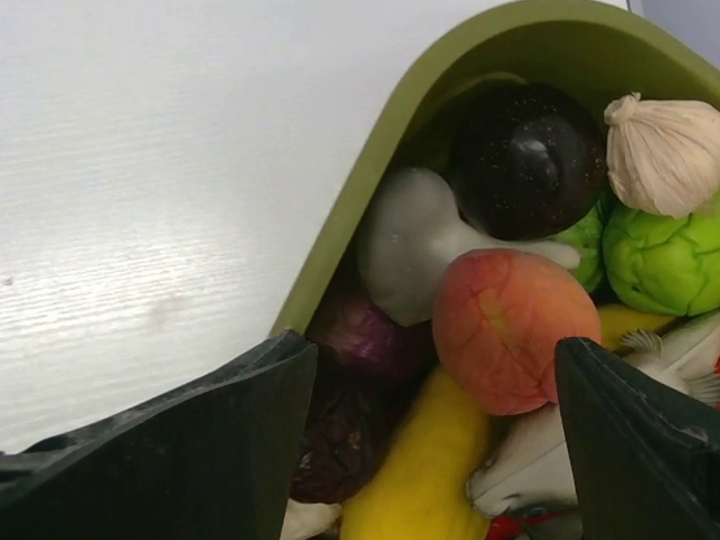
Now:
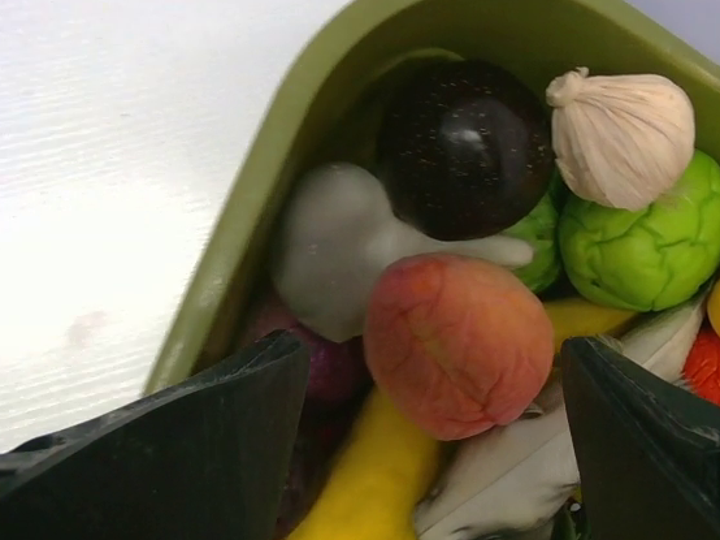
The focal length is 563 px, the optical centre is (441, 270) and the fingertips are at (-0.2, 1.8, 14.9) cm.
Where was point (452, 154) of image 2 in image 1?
[521, 161]
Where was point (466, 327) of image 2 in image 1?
[530, 308]
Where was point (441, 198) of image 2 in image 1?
[508, 199]
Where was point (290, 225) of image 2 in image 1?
[377, 216]
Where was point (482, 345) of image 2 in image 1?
[543, 324]
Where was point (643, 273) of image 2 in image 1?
[681, 278]
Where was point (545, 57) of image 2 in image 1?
[602, 83]
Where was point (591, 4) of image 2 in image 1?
[647, 39]
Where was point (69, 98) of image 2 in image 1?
[170, 106]
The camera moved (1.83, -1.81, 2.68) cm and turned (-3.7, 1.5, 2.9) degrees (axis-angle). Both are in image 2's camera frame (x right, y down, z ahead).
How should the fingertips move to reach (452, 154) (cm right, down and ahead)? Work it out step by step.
Same point in image 1: (521, 161)
Lens distortion: small
With the camera's turn undone = (521, 161) rotated by (3.7, -1.5, -2.9) degrees = (500, 120)
Shift in x = 500 − 452 = 48 px
Pixels from centre = 500 − 441 = 59 px
Depth = (focal length × move right − pixels from centre × move ahead) ÷ shift = (563 × 1.83 − 59 × 2.68) ÷ 48 = (1030.29 − 158.12) ÷ 48 = 872.17 ÷ 48 = 18.2 cm
Right of the camera = (x − centre x) × depth ÷ focal length = (452 − 441) × 18.2 ÷ 563 = 0.4 cm
Down from the camera = (y − centre y) × depth ÷ focal length = (154 − 270) × 18.2 ÷ 563 = -3.7 cm
From the fingertips = (right, down, depth) − fingertips = (0.4, -3.7, 18.2) − (-0.2, 1.8, 14.9) = (0.6, -5.5, 3.3) cm
Would closing now pinch that exact spot? no
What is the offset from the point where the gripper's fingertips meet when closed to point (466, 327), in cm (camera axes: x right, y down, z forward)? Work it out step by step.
Same point in image 1: (530, 308)
Lens distortion: small
With the camera's turn undone = (530, 308) rotated by (3.7, -1.5, -2.9) degrees = (516, 267)
Shift in y = 267 − 327 = -60 px
Pixels from centre = 267 − 270 = -3 px
Depth = (focal length × move down − pixels from centre × move ahead) ÷ shift = (563 × (-1.81) − (-3) × 2.68) ÷ (-60) = (-1019.03 − (-8.04)) ÷ (-60) = -1010.99 ÷ (-60) = 16.8 cm
Right of the camera = (x − centre x) × depth ÷ focal length = (466 − 441) × 16.8 ÷ 563 = 0.7 cm
Down from the camera = (y − centre y) × depth ÷ focal length = (327 − 270) × 16.8 ÷ 563 = 1.7 cm
From the fingertips = (right, down, depth) − fingertips = (0.7, 1.7, 16.8) − (-0.2, 1.8, 14.9) = (0.9, -0.1, 1.9) cm
Would closing now pinch that exact spot? maybe
